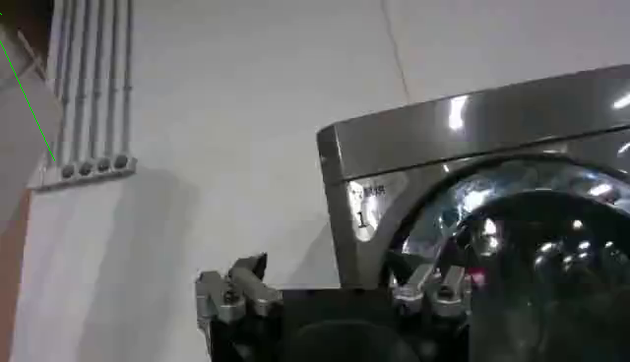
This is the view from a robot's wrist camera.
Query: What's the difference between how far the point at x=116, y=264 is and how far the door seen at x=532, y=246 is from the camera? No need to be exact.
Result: 1.0 meters
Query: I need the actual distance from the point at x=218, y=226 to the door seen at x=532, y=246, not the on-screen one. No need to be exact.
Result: 1.3 meters
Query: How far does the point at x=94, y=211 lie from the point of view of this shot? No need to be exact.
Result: 1.7 meters
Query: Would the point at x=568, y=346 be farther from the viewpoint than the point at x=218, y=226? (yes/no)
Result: No
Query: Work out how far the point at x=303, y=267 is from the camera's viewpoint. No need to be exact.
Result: 1.4 meters
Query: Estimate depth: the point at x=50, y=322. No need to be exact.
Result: 1.5 meters
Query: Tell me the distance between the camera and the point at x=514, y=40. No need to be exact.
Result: 1.7 meters
